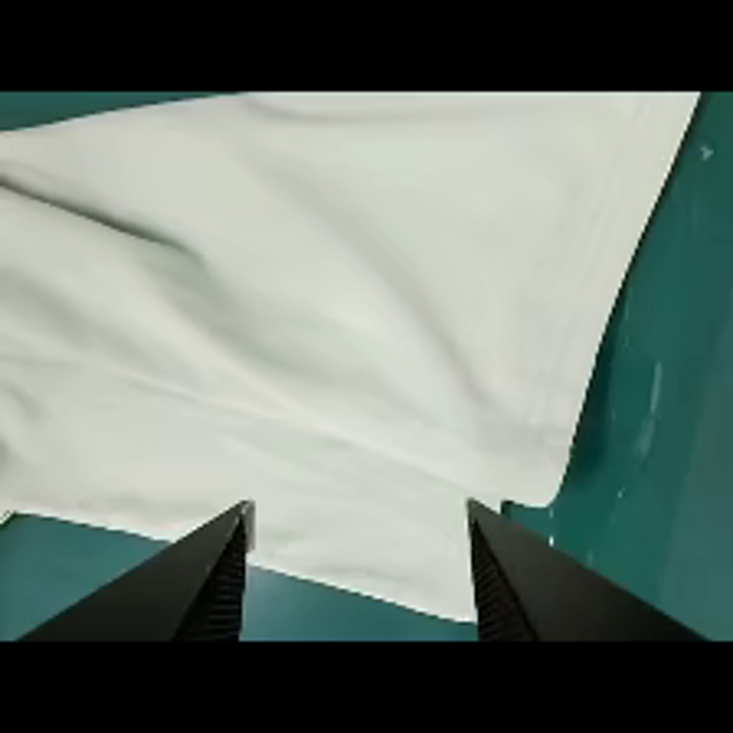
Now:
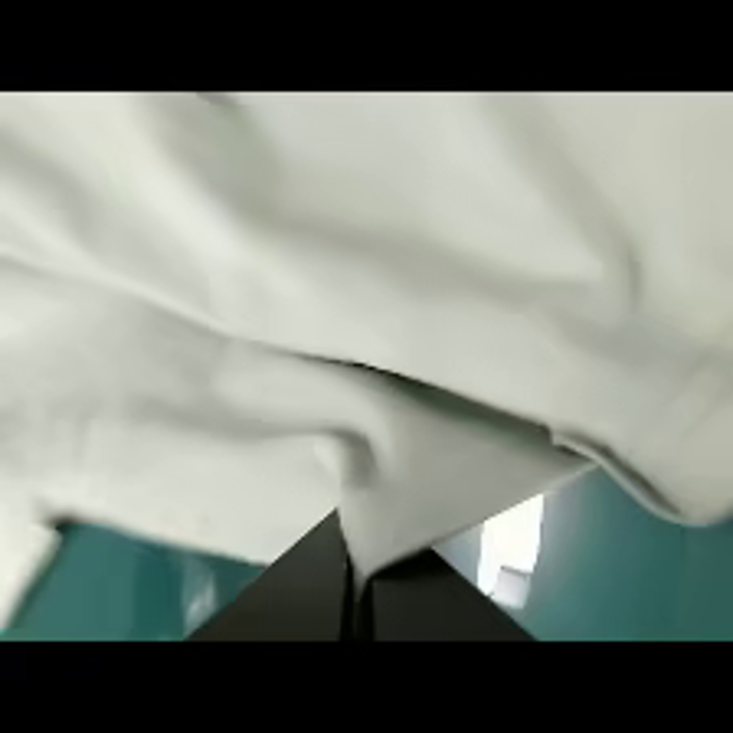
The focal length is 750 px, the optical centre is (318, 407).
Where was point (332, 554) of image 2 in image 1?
on the gripper
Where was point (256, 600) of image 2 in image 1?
on the gripper
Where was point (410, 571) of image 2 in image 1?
on the gripper
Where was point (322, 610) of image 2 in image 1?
on the gripper
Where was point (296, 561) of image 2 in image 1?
on the gripper
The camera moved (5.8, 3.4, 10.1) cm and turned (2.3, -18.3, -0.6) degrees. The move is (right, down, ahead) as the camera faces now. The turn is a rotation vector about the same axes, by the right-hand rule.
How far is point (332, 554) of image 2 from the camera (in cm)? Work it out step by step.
Match in image 1: it moves with the camera, so can't triangulate
Depth by eye ≈ 13.5 cm
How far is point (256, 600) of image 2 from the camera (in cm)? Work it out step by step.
Match in image 1: it moves with the camera, so can't triangulate
Depth by eye ≈ 11.6 cm
